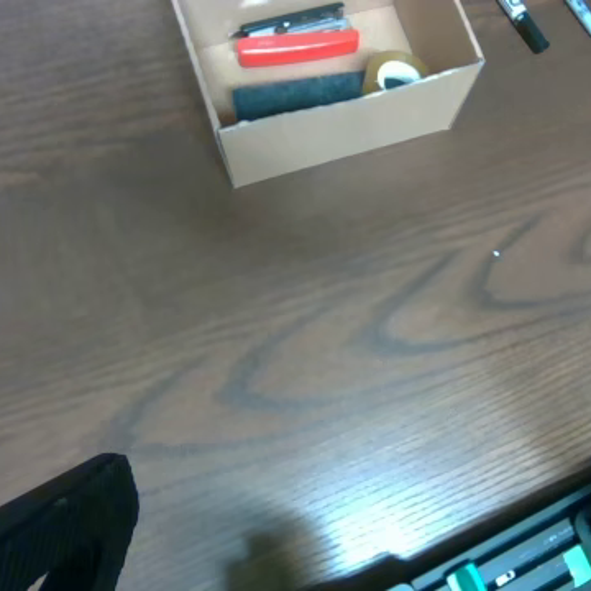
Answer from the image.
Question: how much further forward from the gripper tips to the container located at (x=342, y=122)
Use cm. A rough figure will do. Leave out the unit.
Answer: 32

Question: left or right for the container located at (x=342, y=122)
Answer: left

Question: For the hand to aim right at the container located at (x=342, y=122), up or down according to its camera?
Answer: up

